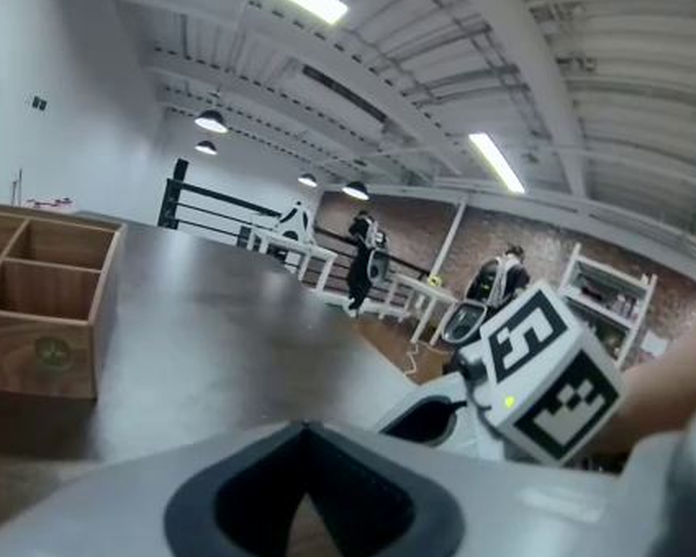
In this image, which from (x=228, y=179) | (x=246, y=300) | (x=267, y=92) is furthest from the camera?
(x=228, y=179)

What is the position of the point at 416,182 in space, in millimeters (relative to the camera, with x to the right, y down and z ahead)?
(1507, -2064, 5287)

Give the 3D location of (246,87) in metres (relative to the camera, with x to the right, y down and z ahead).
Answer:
(-1.501, -3.176, 3.338)

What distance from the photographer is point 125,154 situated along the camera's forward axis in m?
2.894

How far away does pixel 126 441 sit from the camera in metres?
0.105

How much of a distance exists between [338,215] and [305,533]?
5.773 metres

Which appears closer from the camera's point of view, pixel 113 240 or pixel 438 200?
pixel 113 240

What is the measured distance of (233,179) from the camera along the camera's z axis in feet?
16.024

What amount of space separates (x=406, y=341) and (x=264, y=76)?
4.473 meters

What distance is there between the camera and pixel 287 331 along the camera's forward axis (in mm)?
387

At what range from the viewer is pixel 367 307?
13.251ft

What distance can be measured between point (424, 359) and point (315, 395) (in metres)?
2.914

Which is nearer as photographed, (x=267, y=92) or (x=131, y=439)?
(x=131, y=439)

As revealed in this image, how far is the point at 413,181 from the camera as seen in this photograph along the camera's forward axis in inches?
210.82

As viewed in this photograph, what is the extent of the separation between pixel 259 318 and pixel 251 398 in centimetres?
19.5

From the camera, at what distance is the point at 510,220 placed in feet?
12.611

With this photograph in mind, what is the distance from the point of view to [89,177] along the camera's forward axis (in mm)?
1993

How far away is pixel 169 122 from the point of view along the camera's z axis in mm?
4113

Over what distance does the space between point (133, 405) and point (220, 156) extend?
19.337ft

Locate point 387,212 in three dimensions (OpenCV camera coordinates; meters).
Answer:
(0.911, -1.516, 5.703)

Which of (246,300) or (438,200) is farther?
(438,200)

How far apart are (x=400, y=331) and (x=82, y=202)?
4.695 meters

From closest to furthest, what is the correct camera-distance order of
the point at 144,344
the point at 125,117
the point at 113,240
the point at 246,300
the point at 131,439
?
the point at 131,439 < the point at 113,240 < the point at 144,344 < the point at 246,300 < the point at 125,117
